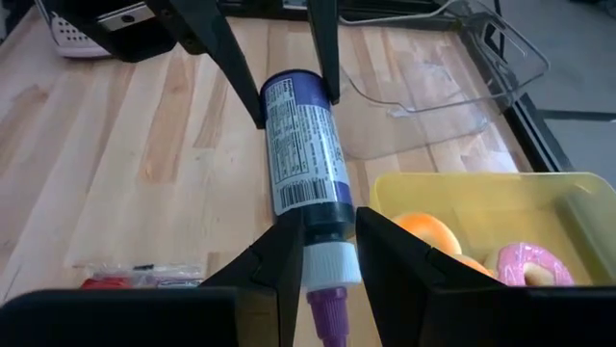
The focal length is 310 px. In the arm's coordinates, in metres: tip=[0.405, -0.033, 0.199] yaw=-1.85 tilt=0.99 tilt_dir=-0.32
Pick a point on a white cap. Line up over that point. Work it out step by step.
White cap: at (330, 271)
Going straight down, the gripper lands at: (337, 224)
Gap right in the image ≈ -0.003 m
Gap up in the image ≈ -0.014 m
Image right, in the arm's axes = (cos(yaw), sin(yaw)) = (cos(-1.85), sin(-1.85)) = (-0.276, -0.961)
Image up, in the arm's axes = (-sin(yaw), cos(yaw)) = (0.961, -0.276)
Move = gap right × image right + gap up × image up = -0.003 × (-0.276, -0.961) + (-0.014) × (0.961, -0.276) = (-0.013, 0.007) m
Goal = tip + move = (0.405, -0.033) + (-0.013, 0.007) = (0.392, -0.026) m
Distance to move = √((-0.013)² + 0.007²) = 0.015 m
Already lined up (within 0.02 m)? 0.015 < 0.02, so yes
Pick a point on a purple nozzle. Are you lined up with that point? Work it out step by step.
Purple nozzle: at (325, 299)
Going straight down, the gripper lands at: (337, 224)
Gap right in the image ≈ -0.004 m
Gap up in the image ≈ -0.023 m
Image right, in the arm's axes = (cos(yaw), sin(yaw)) = (cos(-1.85), sin(-1.85)) = (-0.276, -0.961)
Image up, in the arm's axes = (-sin(yaw), cos(yaw)) = (0.961, -0.276)
Move = gap right × image right + gap up × image up = -0.004 × (-0.276, -0.961) + (-0.023) × (0.961, -0.276) = (-0.021, 0.010) m
Goal = tip + move = (0.405, -0.033) + (-0.021, 0.010) = (0.384, -0.023) m
Distance to move = √((-0.021)² + 0.010²) = 0.023 m
Lined up (within 0.02 m)? 0.023 ≥ 0.02, so no
